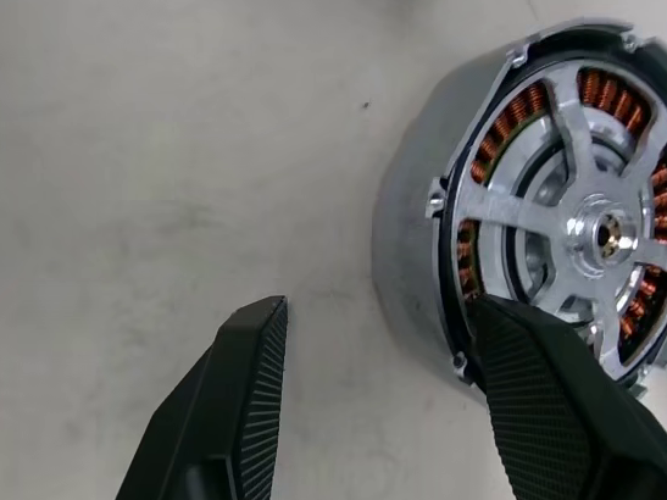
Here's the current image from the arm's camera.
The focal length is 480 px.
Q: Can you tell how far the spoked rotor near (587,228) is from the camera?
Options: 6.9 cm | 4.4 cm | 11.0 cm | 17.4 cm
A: 11.0 cm
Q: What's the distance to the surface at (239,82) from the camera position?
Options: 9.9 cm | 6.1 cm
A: 9.9 cm
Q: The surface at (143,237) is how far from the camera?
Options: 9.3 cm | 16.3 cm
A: 9.3 cm
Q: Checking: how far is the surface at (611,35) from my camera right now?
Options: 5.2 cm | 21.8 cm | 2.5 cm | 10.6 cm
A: 10.6 cm
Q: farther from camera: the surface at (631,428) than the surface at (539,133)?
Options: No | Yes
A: No
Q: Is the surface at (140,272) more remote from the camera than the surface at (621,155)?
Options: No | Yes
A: No
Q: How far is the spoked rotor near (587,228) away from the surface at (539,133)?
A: 2.4 cm.
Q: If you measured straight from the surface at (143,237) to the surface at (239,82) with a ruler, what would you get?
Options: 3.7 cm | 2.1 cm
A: 3.7 cm
